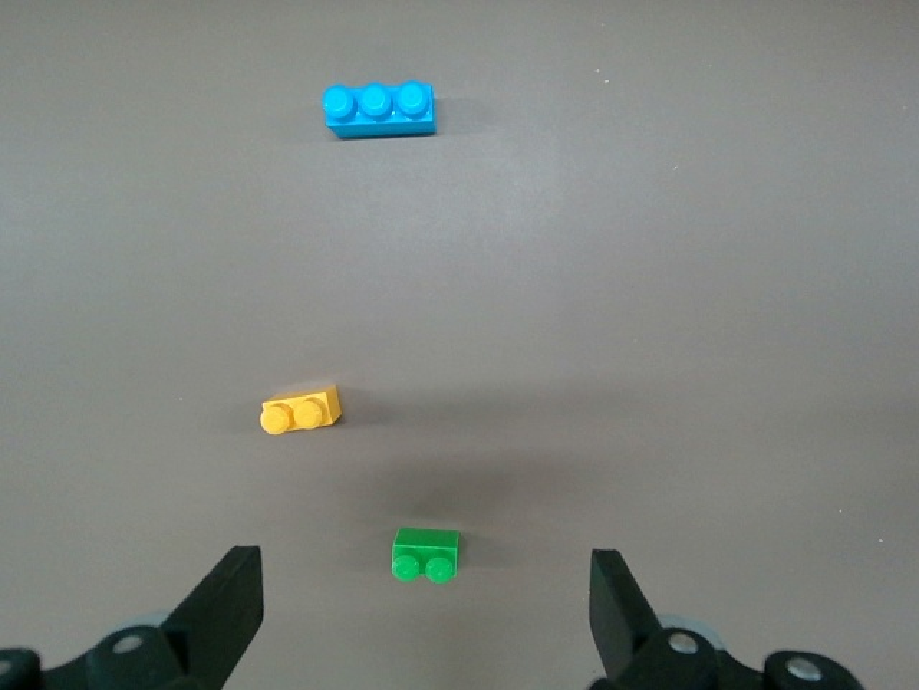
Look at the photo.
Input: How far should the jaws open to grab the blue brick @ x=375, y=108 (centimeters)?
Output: 4.5 centimeters
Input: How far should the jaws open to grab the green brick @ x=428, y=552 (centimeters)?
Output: 4.3 centimeters
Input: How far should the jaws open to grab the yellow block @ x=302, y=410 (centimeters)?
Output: 3.4 centimeters
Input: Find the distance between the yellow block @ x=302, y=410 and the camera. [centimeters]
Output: 50.8 centimeters
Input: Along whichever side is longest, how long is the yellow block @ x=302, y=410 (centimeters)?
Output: 7.2 centimeters
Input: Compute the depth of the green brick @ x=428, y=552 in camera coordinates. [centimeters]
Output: 53.3 centimeters
